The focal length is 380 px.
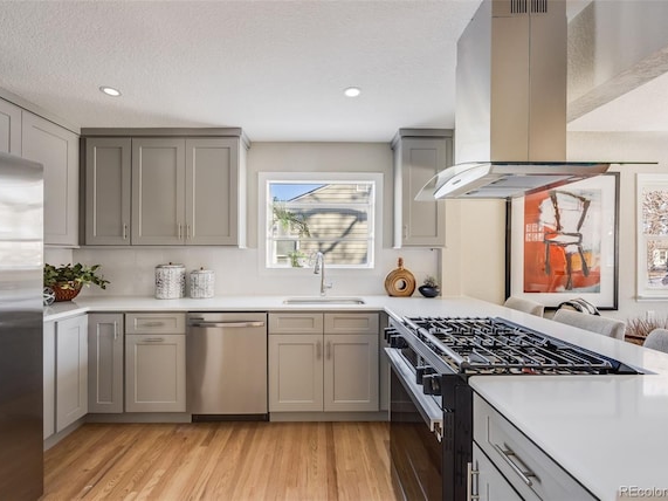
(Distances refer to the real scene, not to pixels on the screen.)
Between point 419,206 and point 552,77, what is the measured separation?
1.68m

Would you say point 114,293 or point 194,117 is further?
point 114,293

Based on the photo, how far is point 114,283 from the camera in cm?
342

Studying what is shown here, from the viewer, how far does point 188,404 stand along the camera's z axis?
9.38 feet

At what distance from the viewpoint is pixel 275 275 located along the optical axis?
3.57 m

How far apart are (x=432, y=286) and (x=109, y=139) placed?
3.02 metres

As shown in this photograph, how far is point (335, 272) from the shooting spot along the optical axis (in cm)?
358

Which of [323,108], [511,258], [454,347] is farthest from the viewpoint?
[511,258]

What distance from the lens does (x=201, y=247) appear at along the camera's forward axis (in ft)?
10.9

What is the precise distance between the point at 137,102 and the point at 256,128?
2.98ft

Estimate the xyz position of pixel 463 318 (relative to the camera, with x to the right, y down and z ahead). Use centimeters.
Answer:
(74, 39, 222)

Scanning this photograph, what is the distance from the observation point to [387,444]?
103 inches

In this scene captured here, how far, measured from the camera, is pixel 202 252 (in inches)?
138

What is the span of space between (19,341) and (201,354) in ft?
4.10

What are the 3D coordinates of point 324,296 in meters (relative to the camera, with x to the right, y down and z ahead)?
(-0.09, 0.42, 3.48)

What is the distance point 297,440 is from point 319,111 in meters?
2.35

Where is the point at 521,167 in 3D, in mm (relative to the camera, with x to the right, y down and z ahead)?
(749, -331, 1557)

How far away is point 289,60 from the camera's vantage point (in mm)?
2037

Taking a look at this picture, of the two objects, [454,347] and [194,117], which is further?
[194,117]

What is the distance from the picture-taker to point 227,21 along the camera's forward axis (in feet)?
5.56

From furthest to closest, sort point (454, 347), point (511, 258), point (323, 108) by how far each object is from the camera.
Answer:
point (511, 258), point (323, 108), point (454, 347)

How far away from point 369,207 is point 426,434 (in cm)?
247

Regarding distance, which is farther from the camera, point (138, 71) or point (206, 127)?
point (206, 127)
